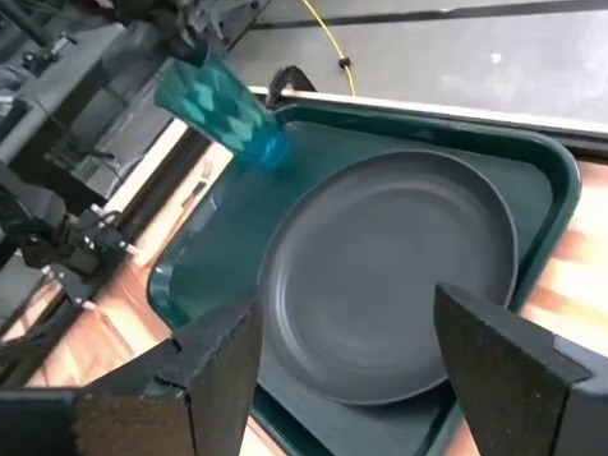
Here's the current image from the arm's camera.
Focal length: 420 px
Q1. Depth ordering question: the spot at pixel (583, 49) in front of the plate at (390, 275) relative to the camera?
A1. no

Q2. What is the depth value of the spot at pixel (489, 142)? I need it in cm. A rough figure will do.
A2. 40 cm

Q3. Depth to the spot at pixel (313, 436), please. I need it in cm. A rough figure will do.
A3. 36 cm

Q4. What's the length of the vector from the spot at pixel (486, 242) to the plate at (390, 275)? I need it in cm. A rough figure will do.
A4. 9 cm

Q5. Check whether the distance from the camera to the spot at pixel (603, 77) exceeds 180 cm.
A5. no

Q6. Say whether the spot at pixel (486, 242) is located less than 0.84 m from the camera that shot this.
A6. yes

